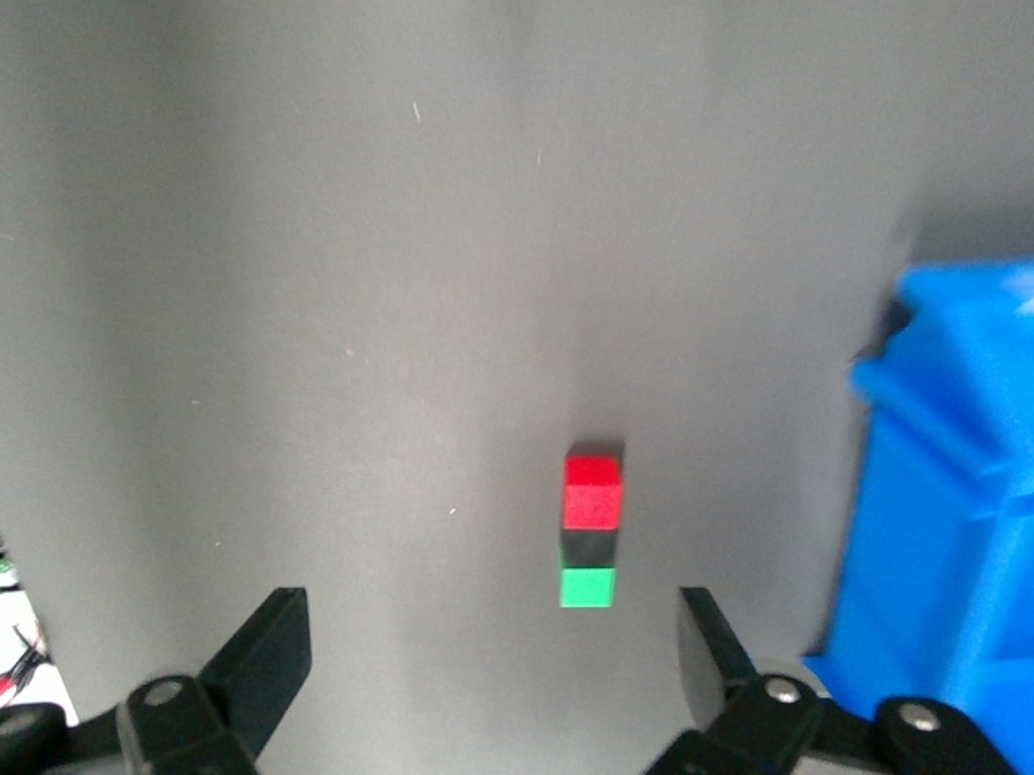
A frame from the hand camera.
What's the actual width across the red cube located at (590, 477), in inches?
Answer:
1.4 inches wide.
